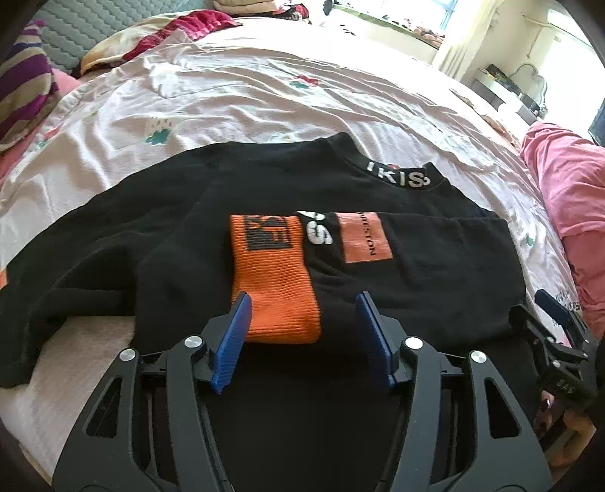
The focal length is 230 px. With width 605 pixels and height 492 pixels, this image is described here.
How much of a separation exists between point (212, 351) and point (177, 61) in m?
0.562

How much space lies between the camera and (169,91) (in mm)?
274

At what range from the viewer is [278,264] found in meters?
0.148

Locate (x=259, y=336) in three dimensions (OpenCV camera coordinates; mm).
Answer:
(-22, 50, 115)

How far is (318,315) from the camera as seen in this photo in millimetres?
125

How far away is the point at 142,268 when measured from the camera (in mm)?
106

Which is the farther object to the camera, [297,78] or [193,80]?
[297,78]

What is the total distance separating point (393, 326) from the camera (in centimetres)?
8.5

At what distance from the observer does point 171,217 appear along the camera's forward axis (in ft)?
0.478

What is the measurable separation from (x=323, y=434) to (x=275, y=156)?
0.222m

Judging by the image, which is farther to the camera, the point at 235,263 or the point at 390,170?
the point at 390,170

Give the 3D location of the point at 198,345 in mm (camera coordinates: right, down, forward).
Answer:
(-36, 37, 70)

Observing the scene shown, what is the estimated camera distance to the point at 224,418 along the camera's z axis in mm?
93

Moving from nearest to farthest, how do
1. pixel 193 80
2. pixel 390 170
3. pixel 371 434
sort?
pixel 371 434, pixel 390 170, pixel 193 80

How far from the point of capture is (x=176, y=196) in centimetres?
15.7

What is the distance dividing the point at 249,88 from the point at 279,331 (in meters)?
0.334

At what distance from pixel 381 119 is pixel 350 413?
39.1 cm
